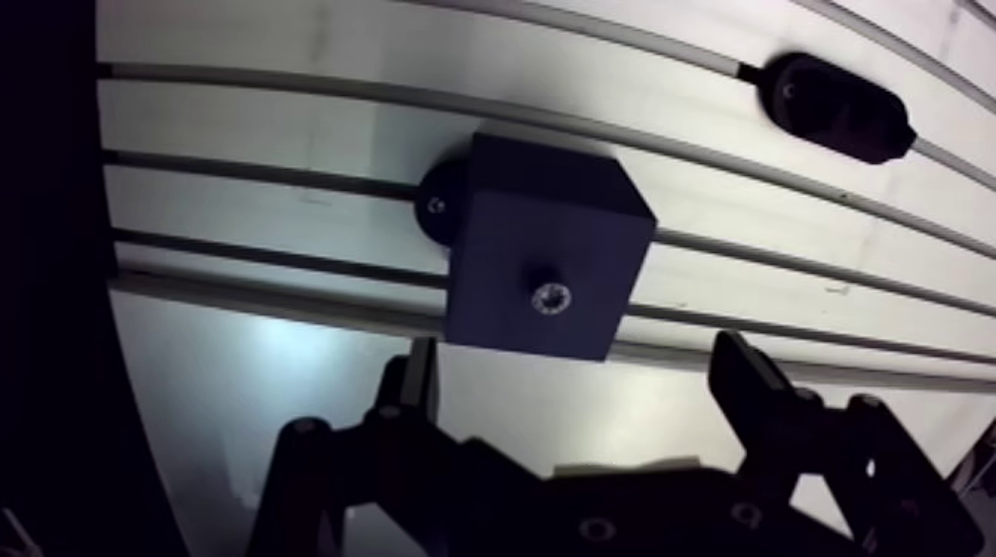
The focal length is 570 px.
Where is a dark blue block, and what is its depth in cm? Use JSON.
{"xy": [558, 227], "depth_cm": 21.8}
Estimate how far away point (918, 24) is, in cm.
22.6
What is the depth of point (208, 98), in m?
0.252
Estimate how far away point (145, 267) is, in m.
0.304
